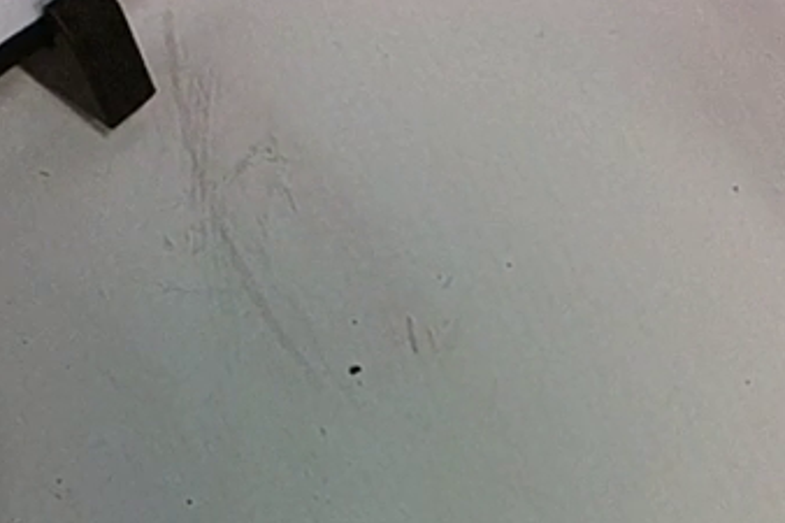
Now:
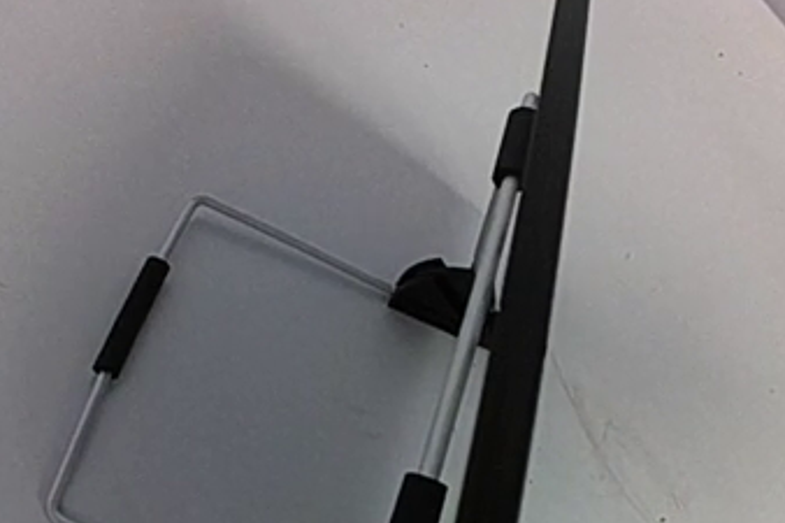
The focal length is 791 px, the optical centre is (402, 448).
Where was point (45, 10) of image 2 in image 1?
out of view
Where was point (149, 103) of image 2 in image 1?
out of view
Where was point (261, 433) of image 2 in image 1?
out of view
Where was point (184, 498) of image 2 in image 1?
out of view
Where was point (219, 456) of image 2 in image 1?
out of view
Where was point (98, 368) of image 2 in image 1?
out of view
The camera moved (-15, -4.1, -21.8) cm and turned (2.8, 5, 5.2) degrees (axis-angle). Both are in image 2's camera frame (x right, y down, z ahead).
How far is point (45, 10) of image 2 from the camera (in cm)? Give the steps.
Match in image 1: out of view, so can't triangulate
Depth ≈ 33.1 cm
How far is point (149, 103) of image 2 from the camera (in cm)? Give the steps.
Match in image 1: out of view, so can't triangulate
Depth ≈ 33.5 cm
